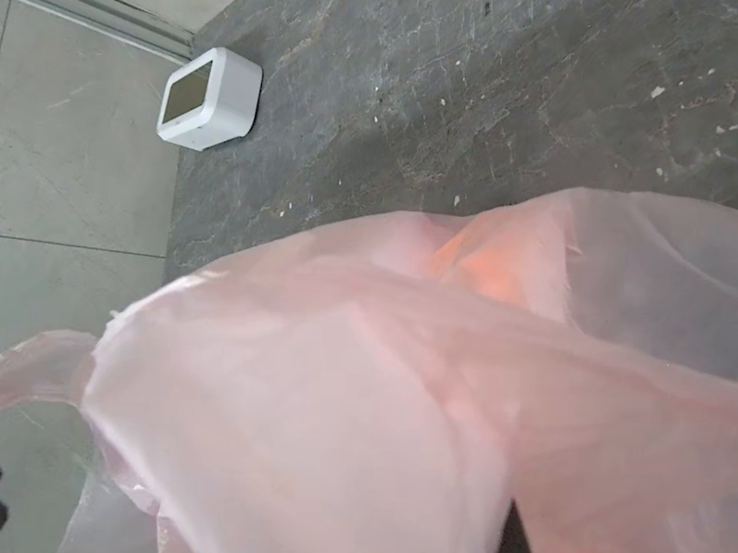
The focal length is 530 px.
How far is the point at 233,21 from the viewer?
0.650 m

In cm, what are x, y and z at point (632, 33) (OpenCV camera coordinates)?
(13.7, -12.0, 24.3)

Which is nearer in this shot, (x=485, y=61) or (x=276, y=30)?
(x=485, y=61)

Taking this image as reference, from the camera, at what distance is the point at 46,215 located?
2.370 feet

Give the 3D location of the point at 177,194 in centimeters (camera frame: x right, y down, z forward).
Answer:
(-22.5, -10.0, 71.3)

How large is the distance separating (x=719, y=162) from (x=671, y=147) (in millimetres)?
24

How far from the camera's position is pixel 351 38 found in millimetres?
450

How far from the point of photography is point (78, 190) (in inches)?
29.19

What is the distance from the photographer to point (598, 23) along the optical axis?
260mm

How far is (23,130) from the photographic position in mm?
713

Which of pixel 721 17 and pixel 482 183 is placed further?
pixel 482 183

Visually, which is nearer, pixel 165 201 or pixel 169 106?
pixel 169 106

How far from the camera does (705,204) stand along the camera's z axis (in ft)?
0.680

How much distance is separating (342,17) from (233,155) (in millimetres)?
202

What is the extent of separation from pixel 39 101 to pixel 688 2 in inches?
29.14

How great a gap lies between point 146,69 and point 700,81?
0.756m

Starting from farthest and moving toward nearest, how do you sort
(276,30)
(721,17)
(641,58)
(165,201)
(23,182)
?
(165,201), (23,182), (276,30), (641,58), (721,17)

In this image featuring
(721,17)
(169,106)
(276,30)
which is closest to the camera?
(721,17)

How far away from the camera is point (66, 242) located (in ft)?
2.405

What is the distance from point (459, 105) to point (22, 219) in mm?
580

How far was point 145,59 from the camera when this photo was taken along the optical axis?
2.595ft

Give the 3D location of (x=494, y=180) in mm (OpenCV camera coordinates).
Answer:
(77, -55, 310)

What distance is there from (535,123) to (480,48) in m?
0.075
